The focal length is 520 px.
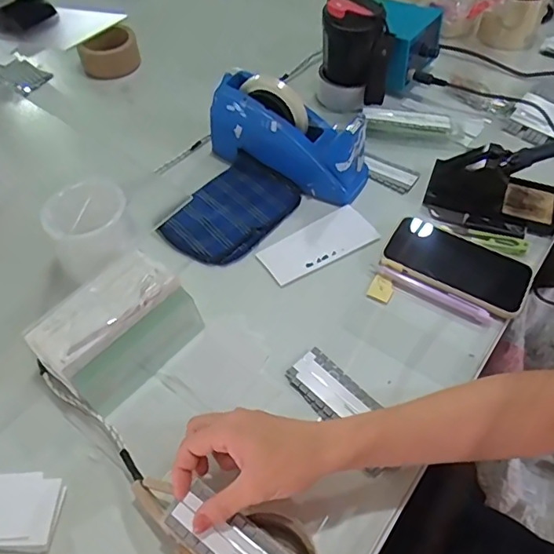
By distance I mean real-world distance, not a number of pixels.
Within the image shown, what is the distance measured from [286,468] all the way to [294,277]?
259mm

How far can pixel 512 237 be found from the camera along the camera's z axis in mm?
644

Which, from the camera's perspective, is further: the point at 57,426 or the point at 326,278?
the point at 326,278

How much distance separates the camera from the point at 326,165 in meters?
0.658

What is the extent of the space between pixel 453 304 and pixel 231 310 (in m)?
0.245

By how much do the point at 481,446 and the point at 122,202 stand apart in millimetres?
422

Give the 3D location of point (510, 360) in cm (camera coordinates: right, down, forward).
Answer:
(41.8, 15.0, 93.9)

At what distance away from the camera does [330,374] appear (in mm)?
528

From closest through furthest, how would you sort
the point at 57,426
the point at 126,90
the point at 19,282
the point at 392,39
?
the point at 57,426
the point at 19,282
the point at 392,39
the point at 126,90

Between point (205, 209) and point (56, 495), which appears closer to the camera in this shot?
point (56, 495)

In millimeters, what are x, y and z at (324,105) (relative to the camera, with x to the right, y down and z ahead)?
(74, -268, 819)

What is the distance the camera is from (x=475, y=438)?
0.415 metres

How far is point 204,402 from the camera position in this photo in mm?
516

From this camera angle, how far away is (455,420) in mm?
412

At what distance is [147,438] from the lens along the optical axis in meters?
0.483

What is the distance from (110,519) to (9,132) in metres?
0.589

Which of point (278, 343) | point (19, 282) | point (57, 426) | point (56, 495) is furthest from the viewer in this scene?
point (19, 282)

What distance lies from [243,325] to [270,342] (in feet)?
0.117

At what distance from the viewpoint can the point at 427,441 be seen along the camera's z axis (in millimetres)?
414

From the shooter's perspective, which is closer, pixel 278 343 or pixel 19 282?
pixel 278 343

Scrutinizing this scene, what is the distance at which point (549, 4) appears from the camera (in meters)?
0.926

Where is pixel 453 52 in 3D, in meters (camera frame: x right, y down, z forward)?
(0.290, -0.369, 0.862)

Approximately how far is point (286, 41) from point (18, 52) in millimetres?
470
